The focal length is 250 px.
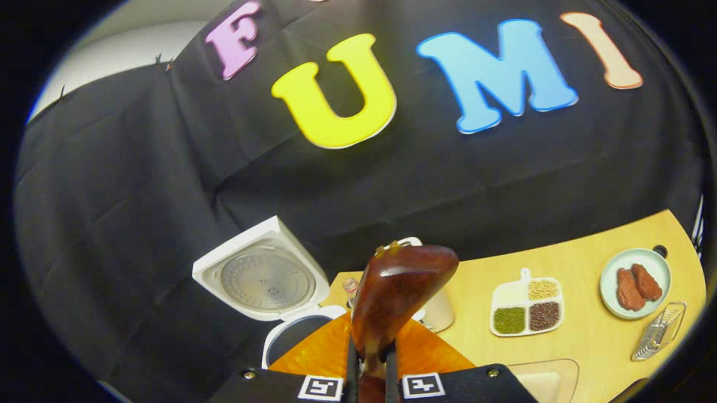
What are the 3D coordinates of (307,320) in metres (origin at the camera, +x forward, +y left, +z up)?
(0.436, 0.110, -0.278)

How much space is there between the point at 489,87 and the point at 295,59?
0.483m

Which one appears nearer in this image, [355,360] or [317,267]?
[355,360]

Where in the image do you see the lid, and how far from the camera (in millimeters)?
[260, 281], 412 millimeters

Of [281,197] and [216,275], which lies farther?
[281,197]

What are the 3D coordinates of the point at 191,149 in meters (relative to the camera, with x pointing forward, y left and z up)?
(0.751, 0.653, 0.234)

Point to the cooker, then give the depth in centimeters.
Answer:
(293, 326), 44.2 centimeters

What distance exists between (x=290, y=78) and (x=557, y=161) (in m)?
0.716

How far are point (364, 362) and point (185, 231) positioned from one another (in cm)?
91.3

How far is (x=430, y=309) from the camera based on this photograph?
1.212 ft

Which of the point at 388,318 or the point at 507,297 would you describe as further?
the point at 507,297

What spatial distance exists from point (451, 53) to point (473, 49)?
0.054 meters

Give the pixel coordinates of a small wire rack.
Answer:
(658,331)

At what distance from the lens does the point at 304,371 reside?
7.2 cm

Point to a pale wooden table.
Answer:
(592, 341)

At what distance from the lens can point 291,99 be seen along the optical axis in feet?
1.807

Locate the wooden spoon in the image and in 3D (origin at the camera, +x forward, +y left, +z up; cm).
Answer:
(397, 292), at (6.8, -1.2, -3.2)

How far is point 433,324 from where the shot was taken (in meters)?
0.384

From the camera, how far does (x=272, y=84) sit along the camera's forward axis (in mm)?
559

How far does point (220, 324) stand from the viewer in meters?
0.766

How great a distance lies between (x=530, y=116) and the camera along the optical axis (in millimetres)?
423

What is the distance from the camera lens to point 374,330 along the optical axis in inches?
3.12
